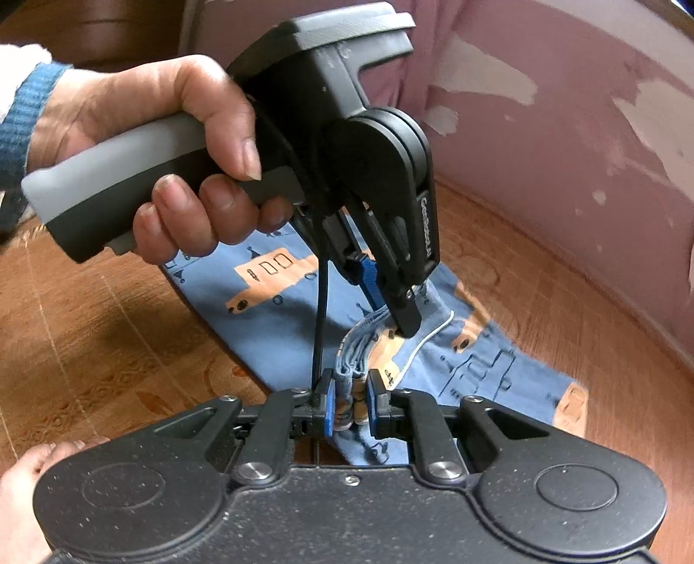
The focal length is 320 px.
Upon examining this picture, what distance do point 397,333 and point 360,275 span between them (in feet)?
0.14

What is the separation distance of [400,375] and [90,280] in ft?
0.77

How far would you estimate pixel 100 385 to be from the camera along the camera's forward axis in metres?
0.14

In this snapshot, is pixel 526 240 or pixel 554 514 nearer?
pixel 554 514

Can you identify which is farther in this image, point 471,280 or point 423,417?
point 471,280

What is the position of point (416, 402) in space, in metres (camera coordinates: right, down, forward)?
(0.019, 0.030, 0.090)

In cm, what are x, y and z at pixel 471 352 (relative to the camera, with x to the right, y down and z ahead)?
(8.8, 3.9, 22.7)

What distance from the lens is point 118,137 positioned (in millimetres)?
89

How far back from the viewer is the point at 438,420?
0.258 feet

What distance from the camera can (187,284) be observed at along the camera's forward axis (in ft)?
0.69

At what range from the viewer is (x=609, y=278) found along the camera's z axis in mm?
465

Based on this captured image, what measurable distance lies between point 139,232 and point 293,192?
0.229 feet

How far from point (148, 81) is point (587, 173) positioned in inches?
24.16

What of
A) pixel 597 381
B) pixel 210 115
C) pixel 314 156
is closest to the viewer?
pixel 210 115

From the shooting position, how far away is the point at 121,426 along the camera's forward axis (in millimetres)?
130

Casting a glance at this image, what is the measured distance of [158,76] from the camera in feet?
0.28

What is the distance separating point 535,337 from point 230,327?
10.88 inches

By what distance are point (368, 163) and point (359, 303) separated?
0.14m

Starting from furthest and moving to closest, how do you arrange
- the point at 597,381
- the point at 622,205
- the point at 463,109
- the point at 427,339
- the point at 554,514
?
the point at 463,109 > the point at 622,205 > the point at 597,381 > the point at 427,339 > the point at 554,514

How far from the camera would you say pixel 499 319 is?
0.29 meters

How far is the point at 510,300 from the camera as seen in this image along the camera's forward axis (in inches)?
12.70

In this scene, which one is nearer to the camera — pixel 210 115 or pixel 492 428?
pixel 492 428

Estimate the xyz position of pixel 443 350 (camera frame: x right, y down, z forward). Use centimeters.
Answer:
(6.4, 3.6, 22.0)
